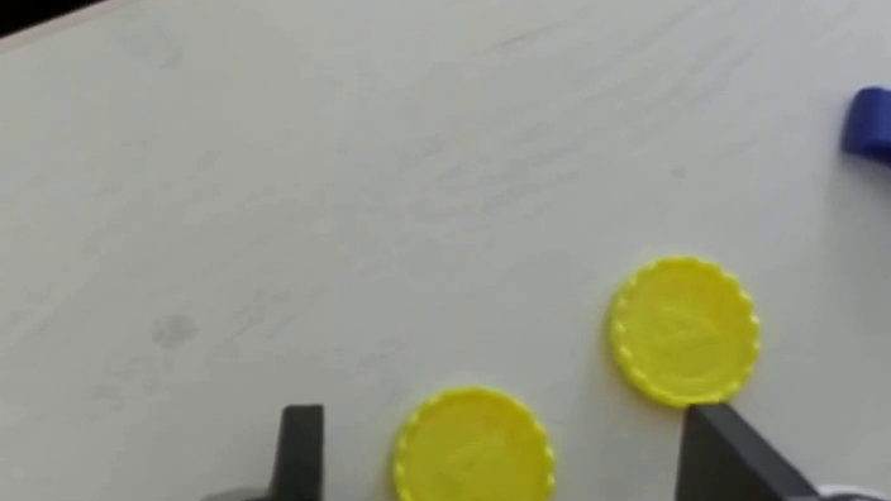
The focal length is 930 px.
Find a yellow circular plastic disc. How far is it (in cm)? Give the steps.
Position in the image: (471, 470)
Endpoints: (392, 470), (553, 470)
Size in pixels = 553 − 392 = 161 px
Physical size ≈ 3.2 cm
Distance = focal length × physical size / size in pixels = 930 × 3.2 / 161 = 18.5 cm
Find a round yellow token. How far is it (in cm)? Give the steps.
Position in the image: (685, 330)
Endpoints: (608, 332), (758, 332)
Size in pixels = 758 − 608 = 150 px
Physical size ≈ 3.3 cm
Distance = focal length × physical size / size in pixels = 930 × 3.3 / 150 = 20.5 cm
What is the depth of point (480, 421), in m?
0.185
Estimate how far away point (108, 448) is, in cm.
17.6
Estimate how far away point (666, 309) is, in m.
0.195
